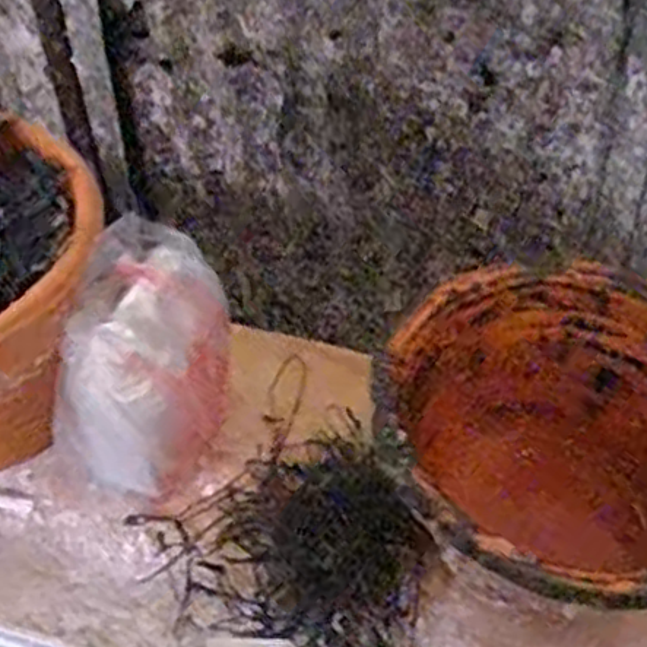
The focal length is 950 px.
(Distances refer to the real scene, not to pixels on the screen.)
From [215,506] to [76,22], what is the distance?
827 mm

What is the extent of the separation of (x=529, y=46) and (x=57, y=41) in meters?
0.640

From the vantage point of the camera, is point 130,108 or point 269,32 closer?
point 269,32

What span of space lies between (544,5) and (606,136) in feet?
0.617

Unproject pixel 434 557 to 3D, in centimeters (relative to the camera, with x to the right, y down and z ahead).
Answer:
(8.1, 17.0, 68.5)

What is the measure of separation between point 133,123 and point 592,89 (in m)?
0.644

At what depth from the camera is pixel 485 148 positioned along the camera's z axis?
3.940 feet

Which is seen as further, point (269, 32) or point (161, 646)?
point (269, 32)

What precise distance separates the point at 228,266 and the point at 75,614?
85.1 centimetres

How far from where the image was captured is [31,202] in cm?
71.4

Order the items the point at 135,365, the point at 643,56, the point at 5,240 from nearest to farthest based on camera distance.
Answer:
the point at 135,365
the point at 5,240
the point at 643,56

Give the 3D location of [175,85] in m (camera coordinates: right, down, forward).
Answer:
(-0.201, -0.323, 1.308)

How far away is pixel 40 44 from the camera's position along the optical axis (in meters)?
1.309

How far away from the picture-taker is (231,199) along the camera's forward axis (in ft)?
4.615

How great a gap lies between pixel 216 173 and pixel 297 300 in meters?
0.231

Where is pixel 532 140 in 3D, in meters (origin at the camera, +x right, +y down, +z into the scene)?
(0.254, -0.221, 1.171)

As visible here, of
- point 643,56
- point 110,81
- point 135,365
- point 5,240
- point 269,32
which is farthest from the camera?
point 110,81

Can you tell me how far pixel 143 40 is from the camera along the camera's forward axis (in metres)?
1.282

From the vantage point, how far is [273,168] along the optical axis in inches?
52.68

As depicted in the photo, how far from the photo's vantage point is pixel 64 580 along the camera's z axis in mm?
695

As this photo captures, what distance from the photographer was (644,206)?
1206mm

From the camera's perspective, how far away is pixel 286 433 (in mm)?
801
